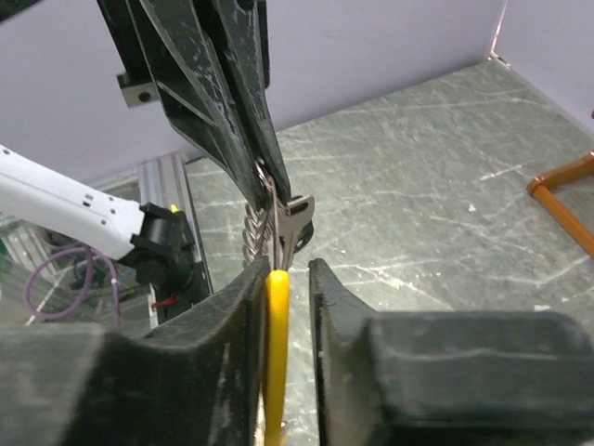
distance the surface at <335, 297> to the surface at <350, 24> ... 69.0 centimeters.
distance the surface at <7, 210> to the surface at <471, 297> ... 56.8 centimeters.
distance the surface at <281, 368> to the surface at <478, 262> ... 50.1 centimeters.
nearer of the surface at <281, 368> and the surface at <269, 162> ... The surface at <281, 368>.
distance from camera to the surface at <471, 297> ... 50.9 centimeters.
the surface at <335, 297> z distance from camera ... 9.8 centimeters.
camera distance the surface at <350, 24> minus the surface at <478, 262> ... 13.1 centimeters.
